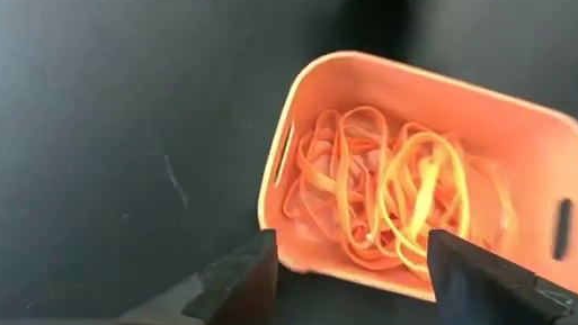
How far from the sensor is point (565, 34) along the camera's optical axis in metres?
0.243

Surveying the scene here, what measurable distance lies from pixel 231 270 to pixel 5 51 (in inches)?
9.16

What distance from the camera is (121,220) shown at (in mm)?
207

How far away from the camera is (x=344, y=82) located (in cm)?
18.3

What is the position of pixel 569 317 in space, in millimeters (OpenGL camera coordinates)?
(45, -25, -53)

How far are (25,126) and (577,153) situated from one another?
0.294 metres

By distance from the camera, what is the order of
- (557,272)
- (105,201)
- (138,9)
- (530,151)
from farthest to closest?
(138,9)
(105,201)
(530,151)
(557,272)

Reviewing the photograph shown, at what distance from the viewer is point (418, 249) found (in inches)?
6.76

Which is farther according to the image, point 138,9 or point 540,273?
point 138,9

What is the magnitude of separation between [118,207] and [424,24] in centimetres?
22.2

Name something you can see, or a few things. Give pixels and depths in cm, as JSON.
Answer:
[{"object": "basket", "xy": [430, 178], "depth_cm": 18.4}]

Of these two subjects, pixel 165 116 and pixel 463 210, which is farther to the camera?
pixel 165 116

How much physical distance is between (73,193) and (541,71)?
302 mm

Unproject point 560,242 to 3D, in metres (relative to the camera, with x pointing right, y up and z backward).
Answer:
(0.137, -0.040, -0.170)

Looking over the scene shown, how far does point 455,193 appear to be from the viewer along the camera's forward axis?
0.621 feet

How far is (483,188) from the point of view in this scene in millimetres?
207

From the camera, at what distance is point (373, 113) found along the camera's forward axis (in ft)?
0.659

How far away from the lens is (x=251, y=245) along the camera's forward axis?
9.3cm
